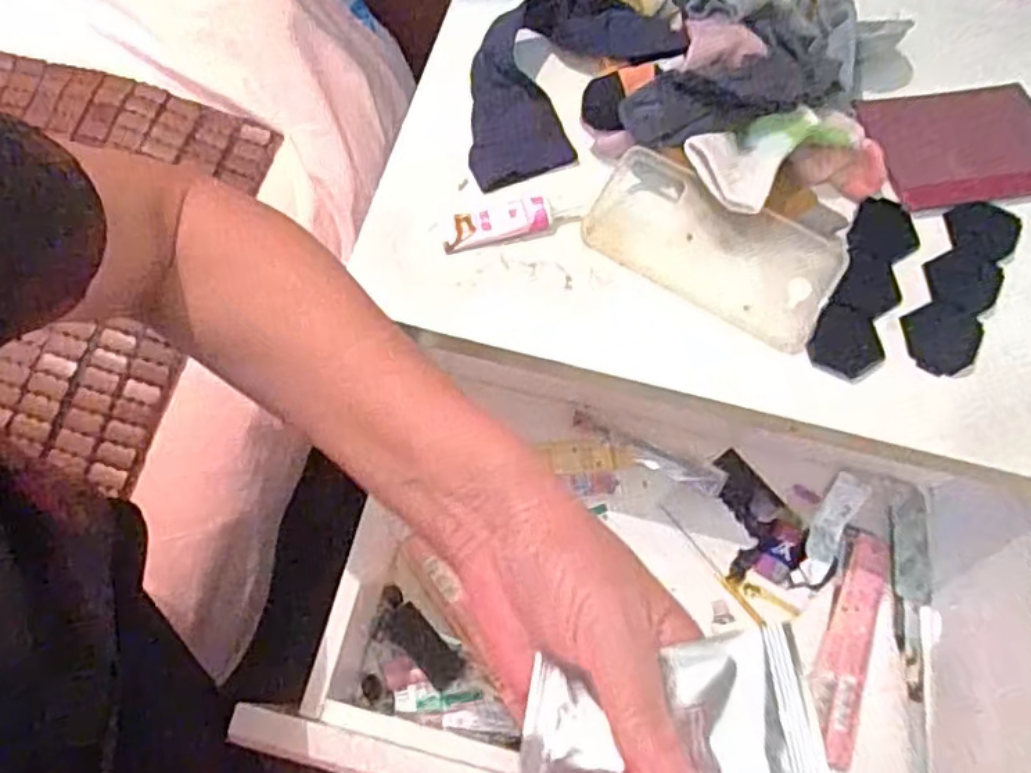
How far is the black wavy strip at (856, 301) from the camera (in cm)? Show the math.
Edge pixels: (898, 203), (837, 376)
True span ≈ 12.5 cm
Apparent span = √((898 − 837)² + (376 − 203)²) = 183 px
Focal length ≈ 780 px
Depth = focal length × true span ÷ apparent span = 780 × 12.5 ÷ 183 = 53.3 cm
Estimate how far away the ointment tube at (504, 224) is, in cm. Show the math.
Edge pixels: (442, 243), (581, 211)
True span ≈ 9.9 cm
Apparent span = √((581 − 442)² + (243 − 211)²) = 143 px
Depth = focal length × true span ÷ apparent span = 780 × 9.9 ÷ 143 = 54.0 cm
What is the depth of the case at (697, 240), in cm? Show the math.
Edge pixels: (601, 191), (827, 303)
True span ≈ 17.4 cm
Apparent span = √((827 − 601)² + (303 − 191)²) = 252 px
Depth = focal length × true span ÷ apparent span = 780 × 17.4 ÷ 252 = 53.9 cm
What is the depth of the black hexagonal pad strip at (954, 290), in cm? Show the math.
Edge pixels: (988, 203), (927, 373)
True span ≈ 12.3 cm
Apparent span = √((988 − 927)² + (373 − 203)²) = 181 px
Depth = focal length × true span ÷ apparent span = 780 × 12.3 ÷ 181 = 53.0 cm
